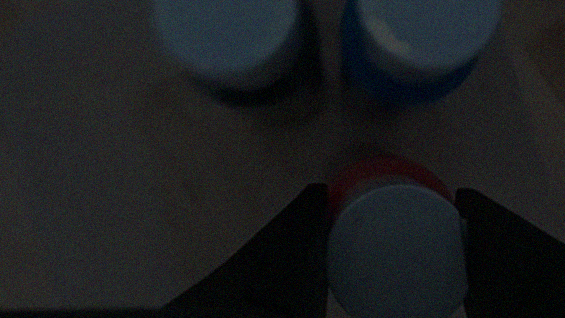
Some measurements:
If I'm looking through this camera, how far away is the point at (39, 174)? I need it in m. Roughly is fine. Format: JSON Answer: {"answer_m": 0.21}
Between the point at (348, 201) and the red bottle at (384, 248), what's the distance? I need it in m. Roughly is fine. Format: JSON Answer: {"answer_m": 0.01}
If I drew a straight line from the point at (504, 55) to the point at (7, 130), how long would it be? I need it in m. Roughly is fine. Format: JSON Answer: {"answer_m": 0.19}
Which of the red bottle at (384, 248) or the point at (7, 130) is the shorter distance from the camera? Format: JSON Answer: {"answer": "red bottle at (384, 248)"}
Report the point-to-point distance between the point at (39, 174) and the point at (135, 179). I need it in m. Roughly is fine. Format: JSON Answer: {"answer_m": 0.04}
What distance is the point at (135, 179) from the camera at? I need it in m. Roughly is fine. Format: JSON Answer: {"answer_m": 0.20}
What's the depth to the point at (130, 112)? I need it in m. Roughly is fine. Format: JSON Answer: {"answer_m": 0.20}
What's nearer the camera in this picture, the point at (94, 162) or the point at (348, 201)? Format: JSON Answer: {"answer": "point at (348, 201)"}
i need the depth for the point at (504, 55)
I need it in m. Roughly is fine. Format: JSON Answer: {"answer_m": 0.19}
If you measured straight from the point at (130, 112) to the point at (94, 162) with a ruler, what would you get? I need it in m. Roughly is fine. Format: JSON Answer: {"answer_m": 0.02}
